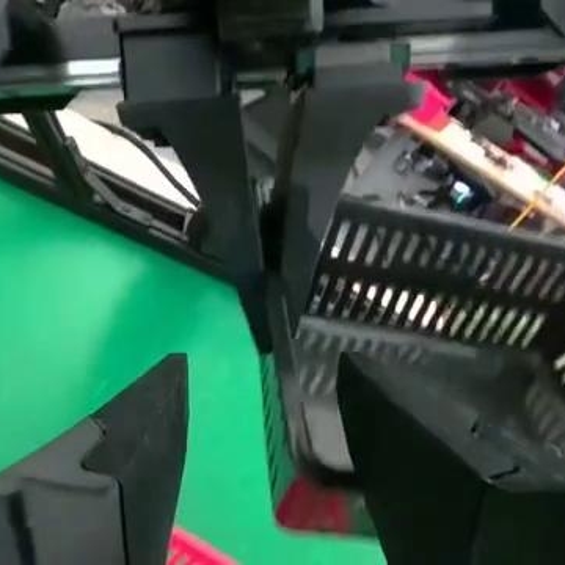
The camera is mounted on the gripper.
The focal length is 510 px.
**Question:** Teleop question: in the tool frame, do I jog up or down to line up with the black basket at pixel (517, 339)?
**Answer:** down

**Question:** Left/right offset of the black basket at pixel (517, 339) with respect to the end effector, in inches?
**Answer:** right 4.8

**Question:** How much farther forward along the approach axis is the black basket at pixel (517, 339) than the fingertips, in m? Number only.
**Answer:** 0.105

